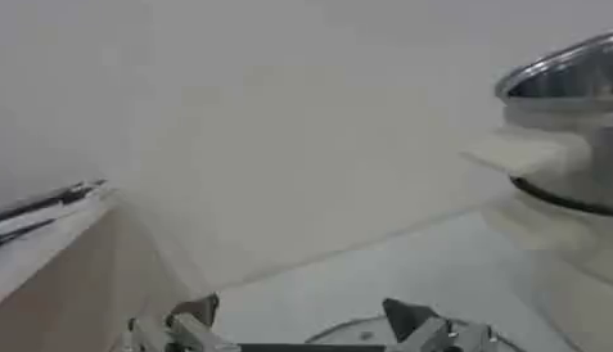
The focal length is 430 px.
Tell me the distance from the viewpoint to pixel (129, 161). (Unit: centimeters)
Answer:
Pixel (129, 161) sits about 63.1 cm away.
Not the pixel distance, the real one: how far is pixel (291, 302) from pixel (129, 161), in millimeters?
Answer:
322 mm
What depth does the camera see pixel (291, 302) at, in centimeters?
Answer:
Depth: 57.9 cm.
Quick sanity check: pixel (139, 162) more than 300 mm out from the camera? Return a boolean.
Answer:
True
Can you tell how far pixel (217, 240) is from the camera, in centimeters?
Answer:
It's 67.1 cm away.
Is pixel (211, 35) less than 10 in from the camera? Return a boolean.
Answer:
False
